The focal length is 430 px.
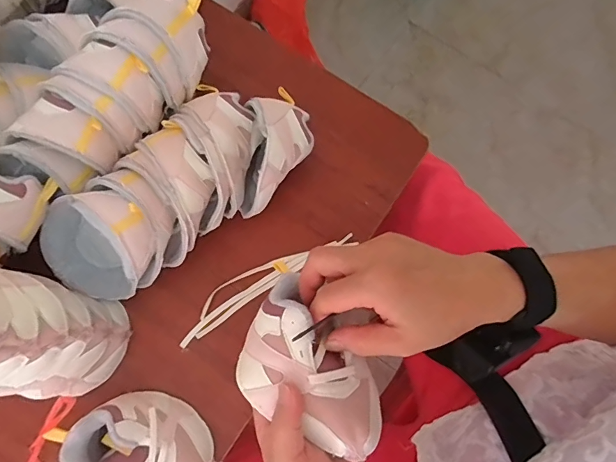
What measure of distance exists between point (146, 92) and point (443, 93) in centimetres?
82.2

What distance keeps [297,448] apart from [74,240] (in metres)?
0.327

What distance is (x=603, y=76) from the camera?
1215mm

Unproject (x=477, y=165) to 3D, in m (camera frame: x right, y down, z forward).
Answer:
(0.424, -0.165, 1.073)

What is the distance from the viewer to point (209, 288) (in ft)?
1.578

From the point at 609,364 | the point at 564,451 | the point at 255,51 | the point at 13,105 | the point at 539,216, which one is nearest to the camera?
the point at 564,451

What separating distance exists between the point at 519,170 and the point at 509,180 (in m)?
0.035

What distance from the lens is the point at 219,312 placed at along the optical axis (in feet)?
1.566

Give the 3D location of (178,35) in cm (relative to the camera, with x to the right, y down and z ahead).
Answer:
(-12.9, -19.5, 42.8)

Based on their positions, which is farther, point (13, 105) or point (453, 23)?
point (453, 23)

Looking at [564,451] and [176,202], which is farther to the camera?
[176,202]

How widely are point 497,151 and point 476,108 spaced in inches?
4.73

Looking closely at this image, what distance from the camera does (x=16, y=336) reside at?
34.1cm

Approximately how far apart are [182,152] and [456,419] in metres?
0.372

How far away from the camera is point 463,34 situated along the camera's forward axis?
1.130 meters

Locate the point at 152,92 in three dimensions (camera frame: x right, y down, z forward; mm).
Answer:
(-160, -144, 443)

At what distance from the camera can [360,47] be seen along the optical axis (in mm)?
1136

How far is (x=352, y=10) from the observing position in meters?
1.163

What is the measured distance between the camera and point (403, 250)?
29.6 cm

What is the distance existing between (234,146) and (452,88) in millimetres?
800

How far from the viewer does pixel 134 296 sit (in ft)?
1.557

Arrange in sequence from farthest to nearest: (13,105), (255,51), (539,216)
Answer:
1. (539,216)
2. (255,51)
3. (13,105)

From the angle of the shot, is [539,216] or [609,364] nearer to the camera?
[609,364]
